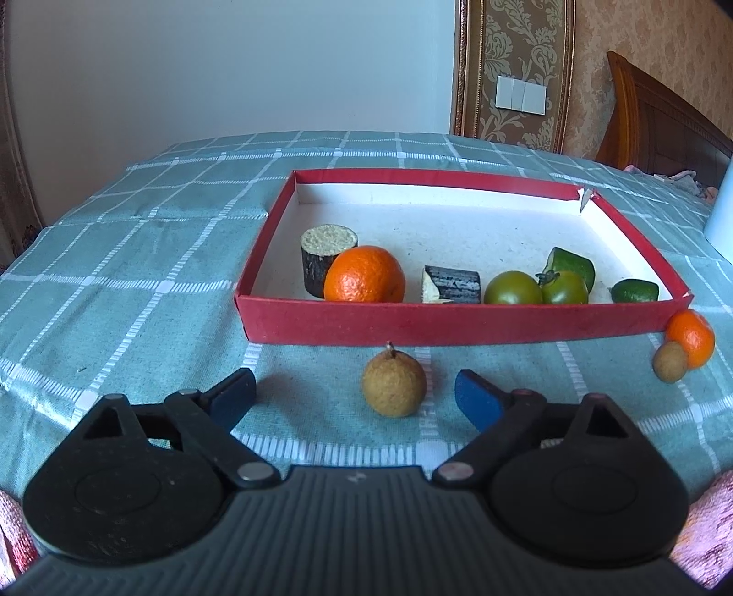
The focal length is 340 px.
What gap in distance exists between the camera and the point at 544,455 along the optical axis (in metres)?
0.06

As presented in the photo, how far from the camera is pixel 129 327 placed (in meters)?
0.18

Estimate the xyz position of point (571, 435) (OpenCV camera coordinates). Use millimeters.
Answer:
(53, 36, 66)

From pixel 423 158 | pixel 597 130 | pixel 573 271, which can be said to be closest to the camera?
pixel 573 271

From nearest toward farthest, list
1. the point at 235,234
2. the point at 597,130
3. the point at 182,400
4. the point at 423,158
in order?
the point at 182,400, the point at 235,234, the point at 423,158, the point at 597,130

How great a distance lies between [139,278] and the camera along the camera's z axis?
22.2 cm

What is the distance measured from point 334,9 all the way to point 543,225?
69.2 centimetres

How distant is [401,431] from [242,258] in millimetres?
166

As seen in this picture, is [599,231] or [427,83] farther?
[427,83]

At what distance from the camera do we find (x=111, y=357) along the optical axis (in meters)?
0.16

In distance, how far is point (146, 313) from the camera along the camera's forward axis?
19.3 centimetres

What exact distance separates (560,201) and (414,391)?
29.2 cm

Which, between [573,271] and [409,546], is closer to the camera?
[409,546]

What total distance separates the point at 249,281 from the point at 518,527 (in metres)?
0.17

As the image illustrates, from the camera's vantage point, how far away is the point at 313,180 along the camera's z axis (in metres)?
0.30

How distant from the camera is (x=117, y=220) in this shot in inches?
12.06

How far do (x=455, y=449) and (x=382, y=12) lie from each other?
85.3cm

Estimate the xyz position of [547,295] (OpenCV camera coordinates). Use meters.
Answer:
(0.108, 0.003, 0.171)

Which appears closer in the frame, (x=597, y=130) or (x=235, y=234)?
(x=235, y=234)

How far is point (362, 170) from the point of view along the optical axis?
0.983ft

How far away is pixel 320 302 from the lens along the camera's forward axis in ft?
0.50

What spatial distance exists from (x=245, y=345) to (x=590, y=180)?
0.56 metres

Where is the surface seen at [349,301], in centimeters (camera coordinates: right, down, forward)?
(-0.3, 0.5, 15.3)
